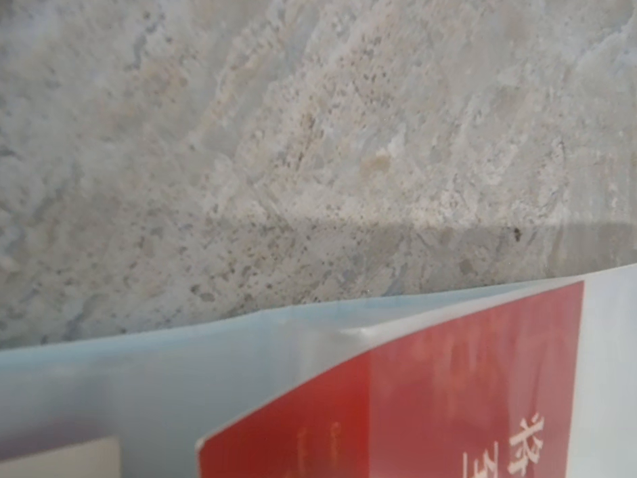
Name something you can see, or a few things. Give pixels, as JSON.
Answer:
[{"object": "clear sleeve", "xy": [472, 427]}]

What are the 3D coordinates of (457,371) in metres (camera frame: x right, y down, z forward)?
(0.035, 0.032, 0.113)

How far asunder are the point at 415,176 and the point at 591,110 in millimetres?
99

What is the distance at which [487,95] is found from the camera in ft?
0.484

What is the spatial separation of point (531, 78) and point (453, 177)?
4.9 cm

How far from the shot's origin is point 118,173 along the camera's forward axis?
0.284ft

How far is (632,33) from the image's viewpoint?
0.651 ft

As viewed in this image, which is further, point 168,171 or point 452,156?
point 452,156

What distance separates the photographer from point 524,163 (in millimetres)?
161

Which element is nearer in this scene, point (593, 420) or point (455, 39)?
point (455, 39)

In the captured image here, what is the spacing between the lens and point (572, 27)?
172mm

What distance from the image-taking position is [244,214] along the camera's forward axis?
4.00 inches

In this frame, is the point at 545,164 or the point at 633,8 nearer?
the point at 545,164

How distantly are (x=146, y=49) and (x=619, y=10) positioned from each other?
0.189 m

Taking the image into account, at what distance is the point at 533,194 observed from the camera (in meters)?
0.164

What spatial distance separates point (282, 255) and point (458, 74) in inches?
3.01

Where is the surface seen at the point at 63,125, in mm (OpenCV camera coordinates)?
(-46, -19, 81)

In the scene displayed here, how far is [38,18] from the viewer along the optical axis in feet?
0.259
